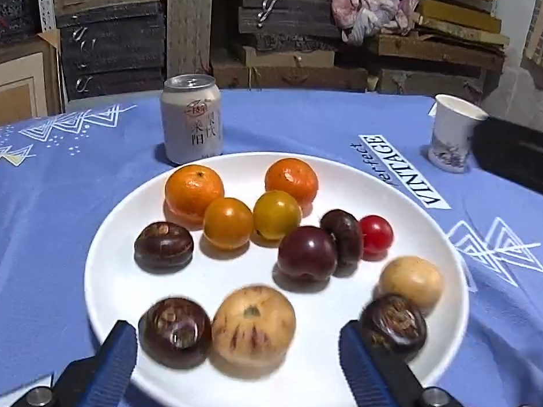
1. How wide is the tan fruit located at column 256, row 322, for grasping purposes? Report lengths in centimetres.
Approximately 4.3 centimetres.
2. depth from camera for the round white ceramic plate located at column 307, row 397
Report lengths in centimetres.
About 17.6 centimetres.
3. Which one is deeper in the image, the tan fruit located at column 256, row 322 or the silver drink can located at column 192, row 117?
The silver drink can, by depth.
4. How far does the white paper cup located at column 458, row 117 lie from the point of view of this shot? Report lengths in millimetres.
I'd say 345 millimetres.
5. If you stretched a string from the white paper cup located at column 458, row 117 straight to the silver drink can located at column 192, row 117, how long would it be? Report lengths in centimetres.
Best guess: 31.0 centimetres.
